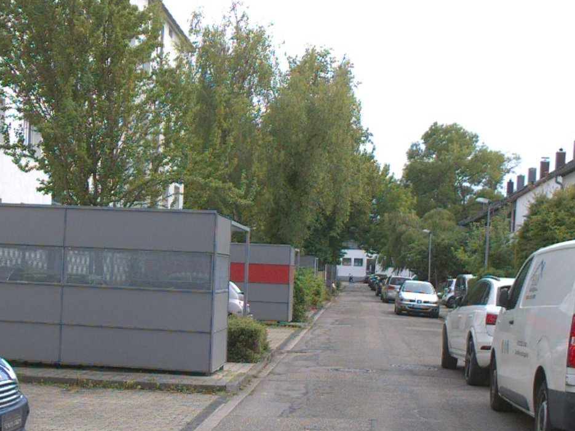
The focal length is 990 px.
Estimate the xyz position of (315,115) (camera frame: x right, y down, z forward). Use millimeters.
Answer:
(1190, -4179, 44404)

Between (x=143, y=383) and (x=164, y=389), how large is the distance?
1.06 feet

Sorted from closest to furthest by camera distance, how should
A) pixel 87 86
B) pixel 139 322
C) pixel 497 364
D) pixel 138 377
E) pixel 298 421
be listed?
1. pixel 298 421
2. pixel 497 364
3. pixel 138 377
4. pixel 139 322
5. pixel 87 86

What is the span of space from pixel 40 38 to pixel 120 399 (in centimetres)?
927

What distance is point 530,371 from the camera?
9.90m

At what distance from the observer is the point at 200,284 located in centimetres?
1428

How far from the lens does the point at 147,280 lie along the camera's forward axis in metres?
14.3

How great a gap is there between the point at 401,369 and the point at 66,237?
5.98 m

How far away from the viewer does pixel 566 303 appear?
8.78 m

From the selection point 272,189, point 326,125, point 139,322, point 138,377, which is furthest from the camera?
point 272,189

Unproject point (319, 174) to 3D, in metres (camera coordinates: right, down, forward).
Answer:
(1.36, -1.69, 43.74)

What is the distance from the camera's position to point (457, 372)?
1660 centimetres

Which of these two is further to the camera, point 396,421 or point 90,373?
point 90,373

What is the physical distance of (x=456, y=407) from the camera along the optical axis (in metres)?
12.0

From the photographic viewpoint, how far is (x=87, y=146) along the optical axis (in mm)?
18859

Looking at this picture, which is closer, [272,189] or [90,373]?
[90,373]

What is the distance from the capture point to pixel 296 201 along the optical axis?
149 feet

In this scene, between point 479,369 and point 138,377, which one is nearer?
point 138,377

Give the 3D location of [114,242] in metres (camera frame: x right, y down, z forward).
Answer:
(-2.51, 0.37, 14.30)

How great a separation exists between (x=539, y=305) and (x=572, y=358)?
160 centimetres

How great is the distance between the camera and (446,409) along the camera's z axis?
38.7 feet

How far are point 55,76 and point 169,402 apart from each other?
31.7 feet

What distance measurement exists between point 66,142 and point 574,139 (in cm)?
4772
